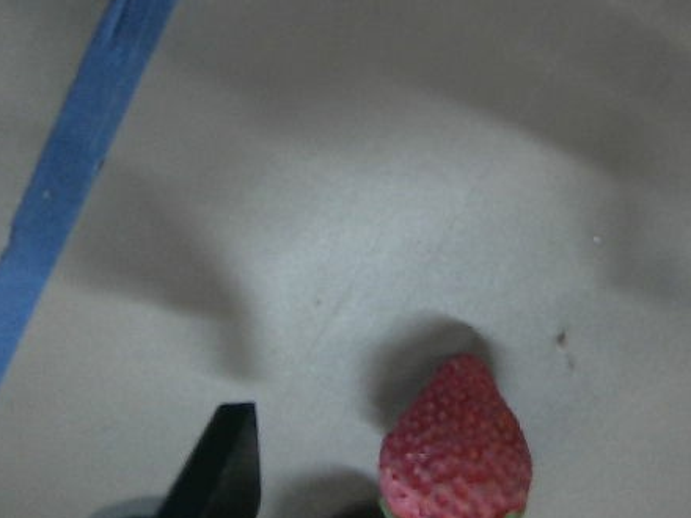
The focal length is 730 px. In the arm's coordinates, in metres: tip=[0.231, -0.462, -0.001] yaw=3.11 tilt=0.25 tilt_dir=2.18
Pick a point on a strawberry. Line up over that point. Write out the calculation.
Strawberry: at (454, 457)
Going straight down, the gripper lands at: (475, 415)
Error right in the image ~ -0.008 m
Error up in the image ~ 0.003 m
Image right, in the arm's axes = (cos(yaw), sin(yaw)) = (cos(3.11), sin(3.11)) = (-1.000, 0.032)
Image up, in the arm's axes = (-sin(yaw), cos(yaw)) = (-0.032, -1.000)
Move = error right * image right + error up * image up = -0.008 * (-1.000, 0.032) + 0.003 * (-0.032, -1.000) = (0.008, -0.003) m
New position = tip + move = (0.231, -0.462) + (0.008, -0.003) = (0.239, -0.465) m
Length of the move = sqrt(0.008**2 + (-0.003)**2) = 0.009 m
Lined up already (within 0.02 m)? 0.009 < 0.02, so yes
